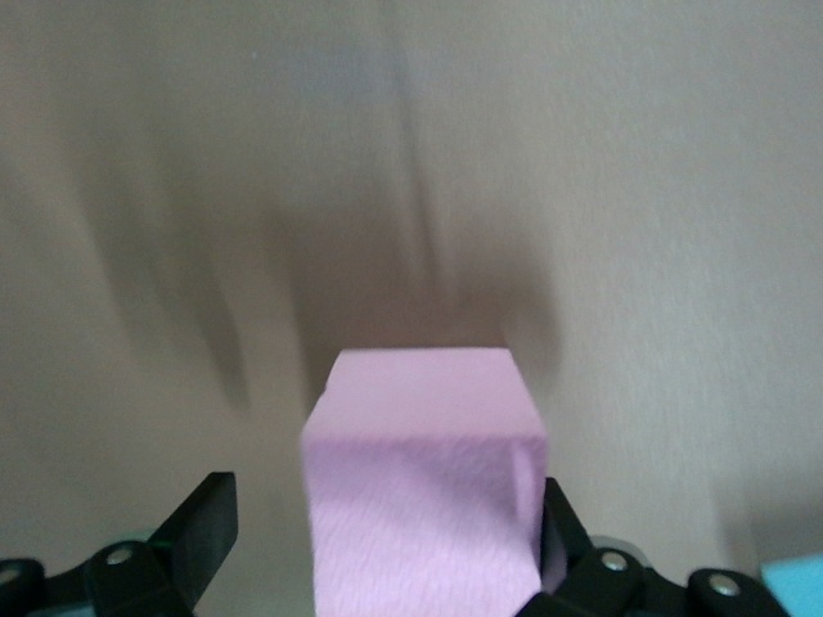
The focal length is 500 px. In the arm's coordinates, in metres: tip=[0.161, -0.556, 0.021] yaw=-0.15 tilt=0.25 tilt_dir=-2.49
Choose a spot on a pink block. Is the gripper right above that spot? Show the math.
Pink block: at (425, 495)
Spot straight below the gripper: (384, 502)
Error right in the picture ≈ 0.019 m
Error up in the picture ≈ 0.027 m
Picture right, in the arm's axes = (cos(yaw), sin(yaw)) = (cos(-0.15), sin(-0.15)) = (0.989, -0.149)
Picture up, in the arm's axes = (-sin(yaw), cos(yaw)) = (0.149, 0.989)
Move = error right · picture right + error up · picture up = 0.019 · (0.989, -0.149) + 0.027 · (0.149, 0.989) = (0.023, 0.024) m
Goal = tip + move = (0.161, -0.556) + (0.023, 0.024) = (0.184, -0.532) m
Length of the move = √(0.023² + 0.024²) = 0.033 m
Lined up (within 0.02 m)? 0.033 ≥ 0.02, so no
